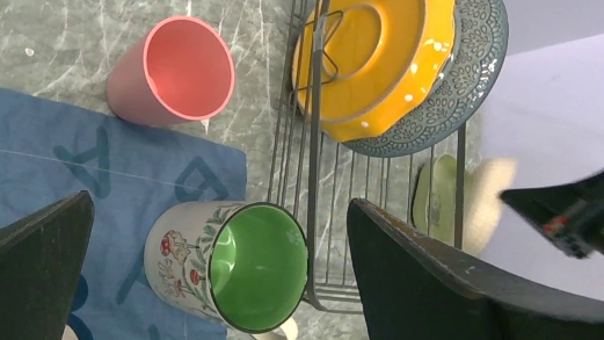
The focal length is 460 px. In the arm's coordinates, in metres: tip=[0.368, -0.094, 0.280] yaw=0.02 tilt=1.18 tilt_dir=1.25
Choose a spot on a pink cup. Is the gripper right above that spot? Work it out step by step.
Pink cup: pixel (174, 73)
Where the gripper would land: (22, 218)
Gap right in the image: about 0.105 m
Gap up in the image: about 0.129 m
Image right, in the arm's axes = (cos(yaw), sin(yaw)) = (cos(0.02), sin(0.02)) = (1.000, 0.020)
Image up, in the arm's axes = (-sin(yaw), cos(yaw)) = (-0.020, 1.000)
Move = gap right * image right + gap up * image up = 0.105 * (1.000, 0.020) + 0.129 * (-0.020, 1.000) = (0.102, 0.131) m
Goal = tip + move = (0.368, -0.094) + (0.102, 0.131) = (0.470, 0.037) m
Length of the move = sqrt(0.102^2 + 0.131^2) = 0.166 m
Lined up (within 0.02 m)? 0.166 >= 0.02, so no
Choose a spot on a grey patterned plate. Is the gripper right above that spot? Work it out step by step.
Grey patterned plate: pixel (481, 22)
Where the gripper would land: (22, 218)
Gap right in the image: about 0.319 m
Gap up in the image: about 0.180 m
Image right, in the arm's axes = (cos(yaw), sin(yaw)) = (cos(0.02), sin(0.02)) = (1.000, 0.020)
Image up, in the arm's axes = (-sin(yaw), cos(yaw)) = (-0.020, 1.000)
Move = gap right * image right + gap up * image up = 0.319 * (1.000, 0.020) + 0.180 * (-0.020, 1.000) = (0.315, 0.186) m
Goal = tip + move = (0.368, -0.094) + (0.315, 0.186) = (0.683, 0.092) m
Length of the move = sqrt(0.315^2 + 0.186^2) = 0.366 m
Lined up (within 0.02 m)? 0.366 >= 0.02, so no
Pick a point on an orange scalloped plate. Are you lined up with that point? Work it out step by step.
Orange scalloped plate: pixel (377, 33)
Where the gripper would land: (22, 218)
Gap right in the image: about 0.271 m
Gap up in the image: about 0.183 m
Image right, in the arm's axes = (cos(yaw), sin(yaw)) = (cos(0.02), sin(0.02)) = (1.000, 0.020)
Image up, in the arm's axes = (-sin(yaw), cos(yaw)) = (-0.020, 1.000)
Move = gap right * image right + gap up * image up = 0.271 * (1.000, 0.020) + 0.183 * (-0.020, 1.000) = (0.267, 0.188) m
Goal = tip + move = (0.368, -0.094) + (0.267, 0.188) = (0.635, 0.094) m
Length of the move = sqrt(0.267^2 + 0.188^2) = 0.327 m
Lined up (within 0.02 m)? 0.327 >= 0.02, so no
